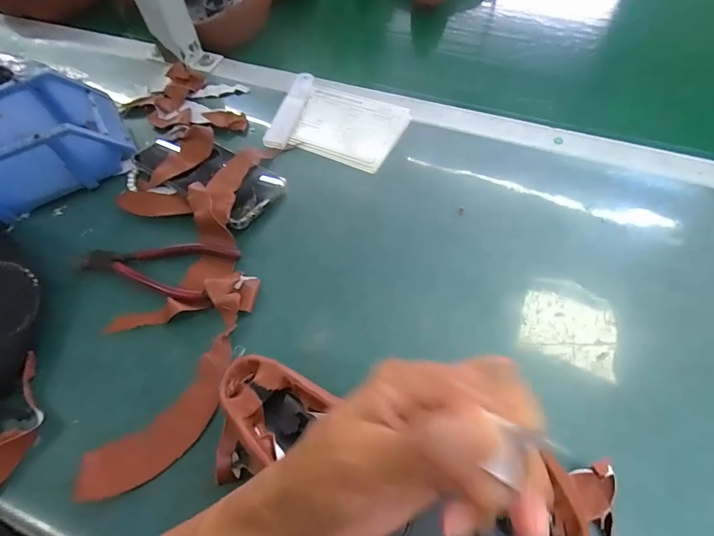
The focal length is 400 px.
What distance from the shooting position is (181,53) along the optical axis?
1.813 feet

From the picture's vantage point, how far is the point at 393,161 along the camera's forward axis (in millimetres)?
446

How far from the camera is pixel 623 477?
406 millimetres

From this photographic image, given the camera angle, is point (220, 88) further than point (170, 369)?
Yes

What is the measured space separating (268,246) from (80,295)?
7.09 inches

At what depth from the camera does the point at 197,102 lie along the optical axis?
52.8 cm

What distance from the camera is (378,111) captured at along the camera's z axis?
0.487m

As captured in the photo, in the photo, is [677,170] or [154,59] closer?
[677,170]

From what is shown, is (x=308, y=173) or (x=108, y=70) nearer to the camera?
(x=308, y=173)

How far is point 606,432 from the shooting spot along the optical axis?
42.4 centimetres

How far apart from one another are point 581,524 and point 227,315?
0.293m

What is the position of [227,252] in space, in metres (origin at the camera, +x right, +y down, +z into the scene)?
(-0.124, -0.014, 0.381)

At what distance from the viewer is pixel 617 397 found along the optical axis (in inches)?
16.73

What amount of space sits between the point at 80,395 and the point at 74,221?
197 mm

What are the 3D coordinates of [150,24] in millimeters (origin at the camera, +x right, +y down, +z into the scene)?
(-271, -320, 523)

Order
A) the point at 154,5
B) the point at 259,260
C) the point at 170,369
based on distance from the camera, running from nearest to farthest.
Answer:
1. the point at 170,369
2. the point at 259,260
3. the point at 154,5

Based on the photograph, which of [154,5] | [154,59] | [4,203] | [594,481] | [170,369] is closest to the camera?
[594,481]

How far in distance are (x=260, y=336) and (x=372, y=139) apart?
0.843ft

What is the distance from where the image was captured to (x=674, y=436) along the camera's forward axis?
39.1 centimetres

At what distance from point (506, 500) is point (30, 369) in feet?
1.252

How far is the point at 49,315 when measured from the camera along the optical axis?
36.6cm

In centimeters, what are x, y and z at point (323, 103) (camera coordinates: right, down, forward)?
(-4.3, -20.7, 50.0)

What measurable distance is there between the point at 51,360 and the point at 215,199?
0.201 meters
